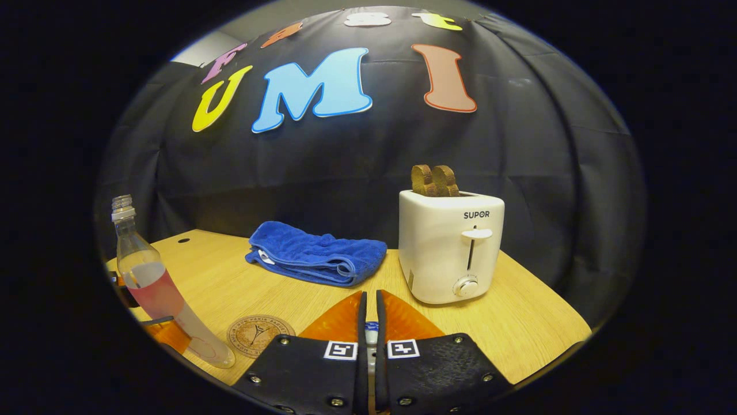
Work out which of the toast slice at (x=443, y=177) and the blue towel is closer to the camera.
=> the toast slice
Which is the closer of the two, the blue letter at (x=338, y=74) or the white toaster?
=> The white toaster is closer to the camera.
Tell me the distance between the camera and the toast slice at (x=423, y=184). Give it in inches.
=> I'd estimate 10.4 inches.
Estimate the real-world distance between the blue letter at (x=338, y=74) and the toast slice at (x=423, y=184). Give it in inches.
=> About 16.0 inches apart.
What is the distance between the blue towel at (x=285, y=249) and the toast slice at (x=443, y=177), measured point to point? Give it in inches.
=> Estimated: 13.7 inches.
